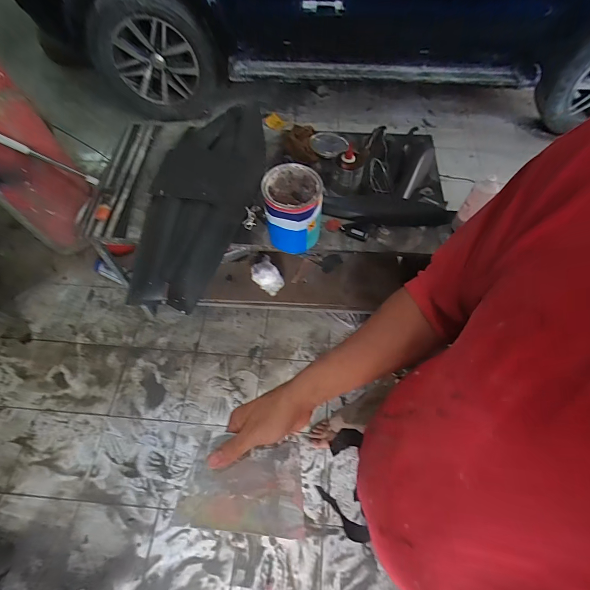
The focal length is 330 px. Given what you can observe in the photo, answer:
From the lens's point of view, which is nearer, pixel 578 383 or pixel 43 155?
pixel 578 383

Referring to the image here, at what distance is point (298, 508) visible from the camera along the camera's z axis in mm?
378

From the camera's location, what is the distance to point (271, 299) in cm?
156.6

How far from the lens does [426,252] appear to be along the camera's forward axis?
107.9 cm

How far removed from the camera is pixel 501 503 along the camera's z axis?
22.0 centimetres

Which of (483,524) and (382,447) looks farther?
(382,447)

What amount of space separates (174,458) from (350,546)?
763 millimetres

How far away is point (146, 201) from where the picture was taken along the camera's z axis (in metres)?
1.250

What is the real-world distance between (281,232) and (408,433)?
2.720 ft

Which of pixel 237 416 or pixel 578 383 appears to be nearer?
pixel 578 383

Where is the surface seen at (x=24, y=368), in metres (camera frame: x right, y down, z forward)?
(-1.374, 0.372, 1.690)

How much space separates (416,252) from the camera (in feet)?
3.543

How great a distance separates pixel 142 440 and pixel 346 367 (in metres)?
1.355

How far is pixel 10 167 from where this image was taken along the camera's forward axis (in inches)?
64.71

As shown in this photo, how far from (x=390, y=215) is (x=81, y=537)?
1642mm

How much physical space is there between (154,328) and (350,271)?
105.3 centimetres

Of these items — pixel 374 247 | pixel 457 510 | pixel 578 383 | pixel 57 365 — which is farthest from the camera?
pixel 57 365

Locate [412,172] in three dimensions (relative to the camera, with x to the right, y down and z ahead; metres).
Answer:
(0.434, -0.455, 1.230)

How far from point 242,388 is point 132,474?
0.549 meters

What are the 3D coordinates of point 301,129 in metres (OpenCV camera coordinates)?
(0.030, -0.732, 1.473)

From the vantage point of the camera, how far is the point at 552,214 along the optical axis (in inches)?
8.32

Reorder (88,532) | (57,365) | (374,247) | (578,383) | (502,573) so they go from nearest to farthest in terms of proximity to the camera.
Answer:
(578,383) → (502,573) → (374,247) → (88,532) → (57,365)

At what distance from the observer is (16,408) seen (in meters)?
1.577
